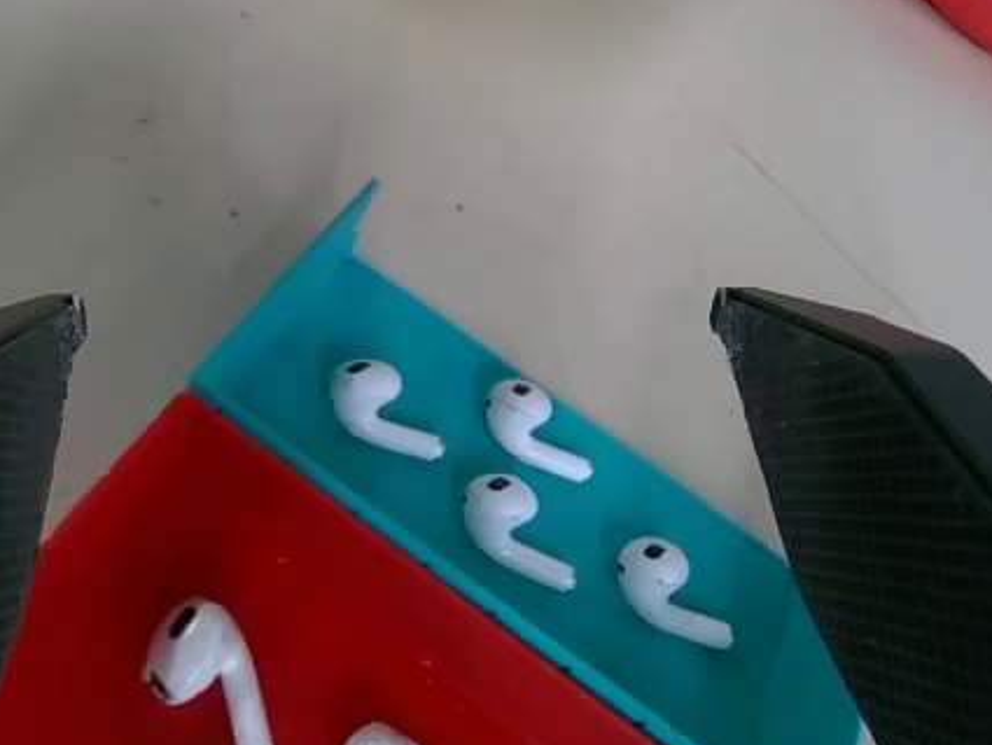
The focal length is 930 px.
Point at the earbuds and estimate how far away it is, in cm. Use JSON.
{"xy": [526, 500], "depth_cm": 21.0}
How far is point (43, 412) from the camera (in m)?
0.09
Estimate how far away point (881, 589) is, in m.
0.07
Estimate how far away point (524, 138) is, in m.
0.31
